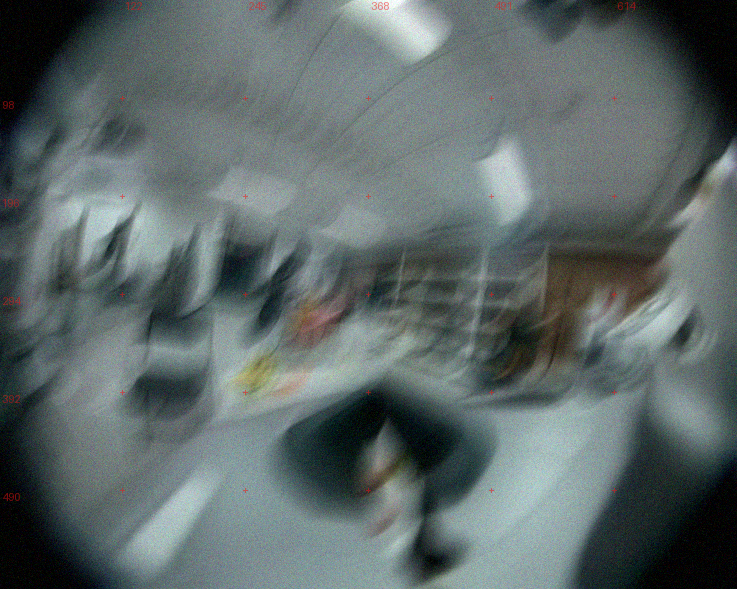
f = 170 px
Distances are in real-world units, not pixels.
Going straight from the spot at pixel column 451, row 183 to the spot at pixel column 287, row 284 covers 2.79 m.
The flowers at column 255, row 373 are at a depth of 0.74 m.
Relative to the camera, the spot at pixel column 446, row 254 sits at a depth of 3.95 m.
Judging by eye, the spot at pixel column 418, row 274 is 4.23 m from the camera.
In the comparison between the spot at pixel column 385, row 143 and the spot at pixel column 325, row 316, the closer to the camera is the spot at pixel column 385, row 143.
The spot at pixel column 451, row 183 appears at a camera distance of 2.22 m.
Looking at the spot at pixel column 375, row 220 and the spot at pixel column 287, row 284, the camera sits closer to the spot at pixel column 287, row 284.
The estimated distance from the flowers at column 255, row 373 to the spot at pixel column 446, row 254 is 4.19 m.
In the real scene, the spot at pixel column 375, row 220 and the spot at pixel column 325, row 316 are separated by 2.67 m, point to point.
